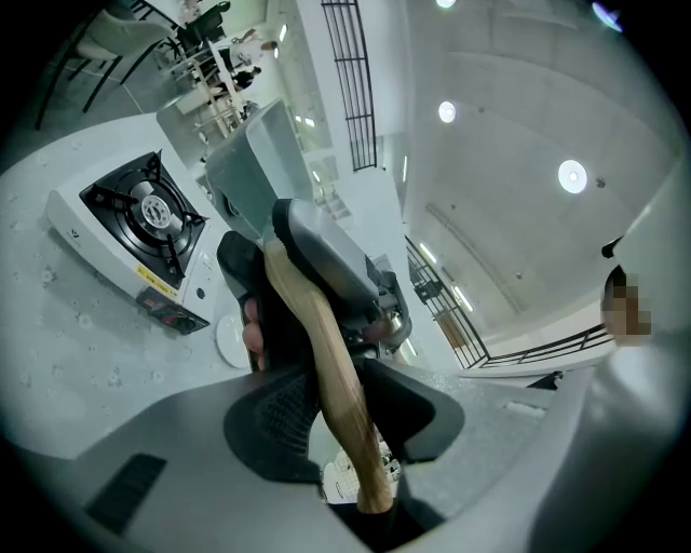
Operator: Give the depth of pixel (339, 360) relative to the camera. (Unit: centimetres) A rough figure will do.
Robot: 8 centimeters
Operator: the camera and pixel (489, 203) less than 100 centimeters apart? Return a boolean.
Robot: false
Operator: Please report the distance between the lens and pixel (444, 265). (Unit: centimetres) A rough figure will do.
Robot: 532 centimeters
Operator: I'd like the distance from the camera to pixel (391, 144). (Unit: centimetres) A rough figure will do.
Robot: 378 centimeters
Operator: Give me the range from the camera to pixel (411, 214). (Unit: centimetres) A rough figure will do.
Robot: 565 centimeters
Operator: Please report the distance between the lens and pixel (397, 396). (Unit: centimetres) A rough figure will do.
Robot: 6 centimeters
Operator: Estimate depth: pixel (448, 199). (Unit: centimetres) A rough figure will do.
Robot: 424 centimeters
